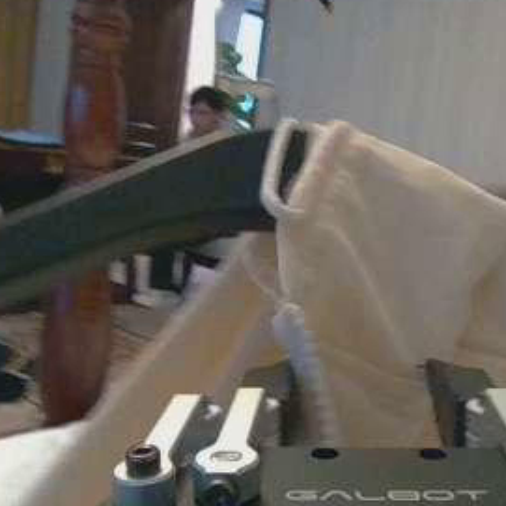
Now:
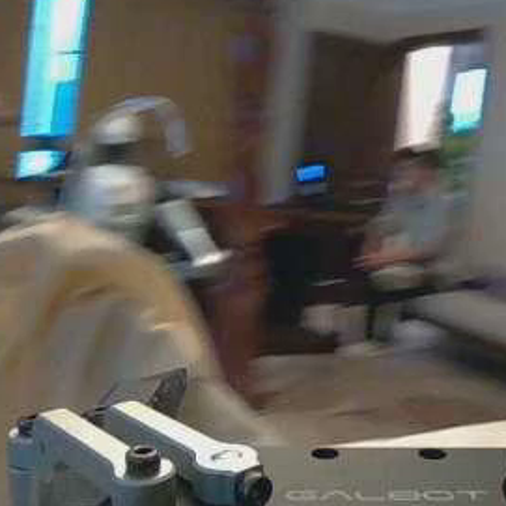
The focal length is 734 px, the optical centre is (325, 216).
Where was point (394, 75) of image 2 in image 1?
[182, 11]
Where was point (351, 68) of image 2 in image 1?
[134, 0]
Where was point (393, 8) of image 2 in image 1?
out of view
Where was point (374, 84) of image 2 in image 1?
[158, 20]
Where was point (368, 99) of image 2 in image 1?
[152, 36]
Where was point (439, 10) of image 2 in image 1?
out of view
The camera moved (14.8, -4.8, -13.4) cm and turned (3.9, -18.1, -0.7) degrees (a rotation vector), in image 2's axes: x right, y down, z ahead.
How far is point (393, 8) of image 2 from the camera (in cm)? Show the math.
Same point in image 1: out of view, so can't triangulate
Estimated depth: about 565.6 cm
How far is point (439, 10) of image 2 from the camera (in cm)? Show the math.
Same point in image 1: out of view, so can't triangulate
Estimated depth: about 523.1 cm
